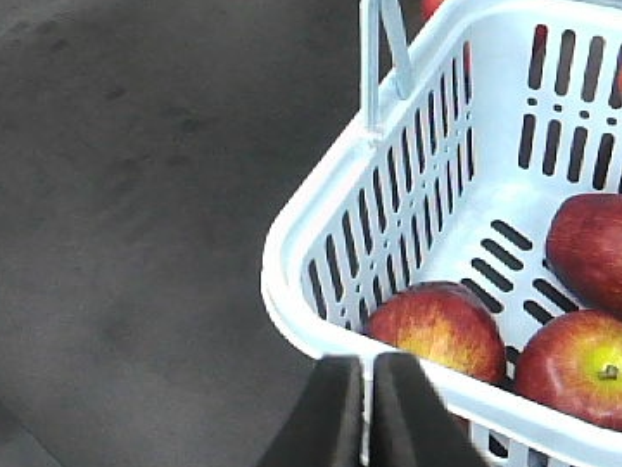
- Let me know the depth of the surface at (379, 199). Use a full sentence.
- In camera coordinates, the surface at (379, 199) has a depth of 46.4 centimeters.
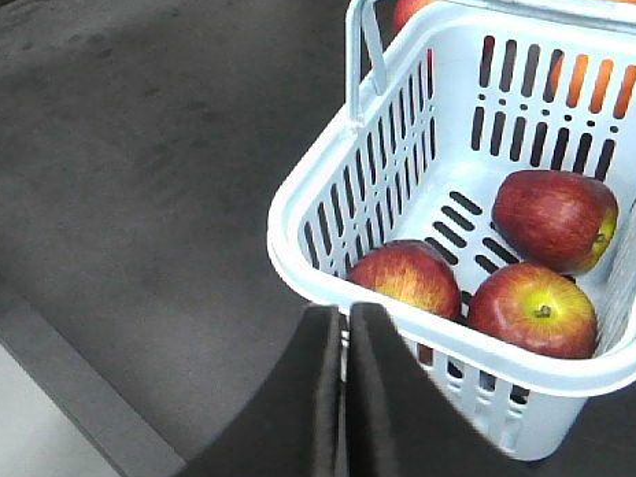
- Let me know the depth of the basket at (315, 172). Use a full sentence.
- In camera coordinates, the basket at (315, 172) has a depth of 38.4 centimeters.
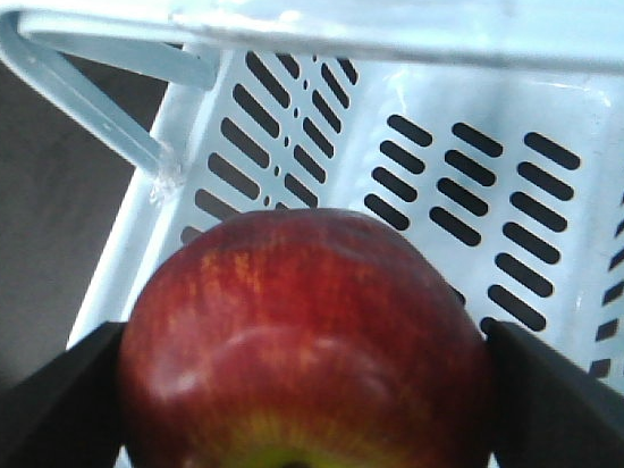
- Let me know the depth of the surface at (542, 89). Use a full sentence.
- In camera coordinates, the surface at (542, 89) has a depth of 29.2 centimeters.
